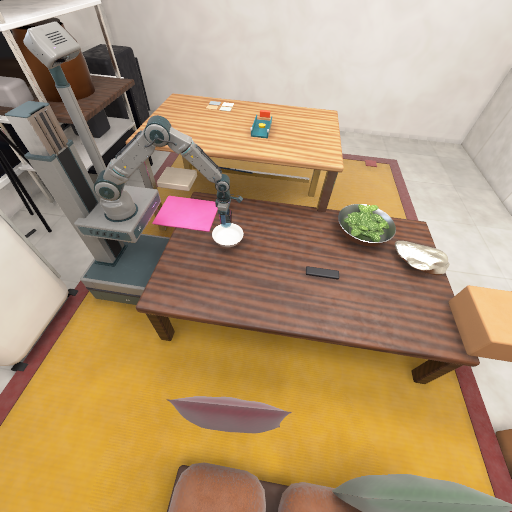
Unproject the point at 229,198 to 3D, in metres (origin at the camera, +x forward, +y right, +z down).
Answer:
(1.347, -0.135, -0.293)

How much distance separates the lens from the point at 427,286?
1416 mm

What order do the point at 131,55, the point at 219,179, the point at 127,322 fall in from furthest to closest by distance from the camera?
the point at 131,55 > the point at 127,322 > the point at 219,179

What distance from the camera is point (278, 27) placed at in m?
2.799

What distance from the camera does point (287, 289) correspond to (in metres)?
1.367

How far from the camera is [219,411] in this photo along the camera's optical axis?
877mm

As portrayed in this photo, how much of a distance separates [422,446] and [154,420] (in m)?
1.328

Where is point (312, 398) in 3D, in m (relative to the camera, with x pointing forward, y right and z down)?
(1.412, 0.302, 0.762)

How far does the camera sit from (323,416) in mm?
1361

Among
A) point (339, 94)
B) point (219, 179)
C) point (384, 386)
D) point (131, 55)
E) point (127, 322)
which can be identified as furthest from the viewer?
point (339, 94)

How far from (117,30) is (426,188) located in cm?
386.2

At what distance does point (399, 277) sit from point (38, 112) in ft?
5.937

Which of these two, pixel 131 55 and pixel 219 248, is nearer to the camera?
pixel 219 248

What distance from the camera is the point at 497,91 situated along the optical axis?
2905 millimetres

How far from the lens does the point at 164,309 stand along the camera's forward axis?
1266mm

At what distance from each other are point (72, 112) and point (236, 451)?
1.700 m

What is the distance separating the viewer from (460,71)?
2.846 m

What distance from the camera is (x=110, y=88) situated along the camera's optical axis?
208.2 cm

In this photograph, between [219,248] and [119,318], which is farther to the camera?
[119,318]

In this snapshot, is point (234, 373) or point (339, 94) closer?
point (234, 373)

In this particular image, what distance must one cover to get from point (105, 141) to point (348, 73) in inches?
106.23

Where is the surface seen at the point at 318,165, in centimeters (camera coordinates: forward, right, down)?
(150.3, 35.5, -51.5)

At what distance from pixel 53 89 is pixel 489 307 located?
112.45 inches
